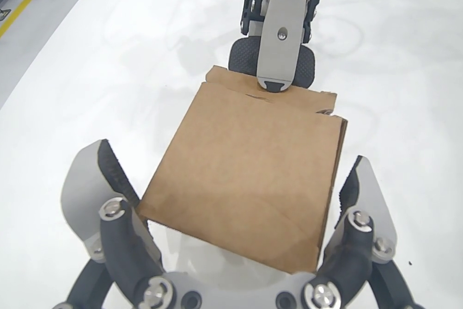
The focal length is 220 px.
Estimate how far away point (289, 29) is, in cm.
12.1
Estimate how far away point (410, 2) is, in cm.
29.0
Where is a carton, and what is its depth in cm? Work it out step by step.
Location: (245, 194)
Opposite edges: (175, 134), (332, 191)
Span in the image = sqrt((332 - 175)^2 + (191 - 134)^2) = 167 px
Physical span: about 8.6 cm
Depth = focal length * physical span / span in the image = 220 * 8.6 / 167 = 11.3 cm
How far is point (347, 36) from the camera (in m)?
0.262
